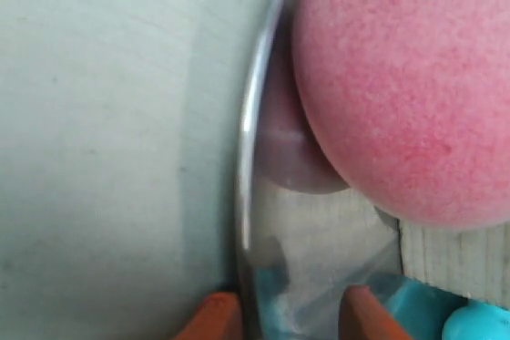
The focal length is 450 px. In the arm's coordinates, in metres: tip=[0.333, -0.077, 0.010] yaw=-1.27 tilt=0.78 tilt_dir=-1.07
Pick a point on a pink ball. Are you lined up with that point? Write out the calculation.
Pink ball: pixel (446, 101)
Where the gripper would land if it went straight down: (286, 313)
Offset right in the image ≈ 0.009 m
Offset up in the image ≈ 0.057 m
Image right, in the arm's axes = (cos(yaw), sin(yaw)) = (cos(-1.27), sin(-1.27)) = (0.296, -0.955)
Image up, in the arm's axes = (-sin(yaw), cos(yaw)) = (0.955, 0.296)
Move = offset right * image right + offset up * image up = 0.009 * (0.296, -0.955) + 0.057 * (0.955, 0.296) = (0.057, 0.008) m
Goal = tip + move = (0.333, -0.077) + (0.057, 0.008) = (0.390, -0.069) m
Length of the move = sqrt(0.057^2 + 0.008^2) = 0.058 m
Lined up (within 0.02 m)? 0.058 >= 0.02, so no
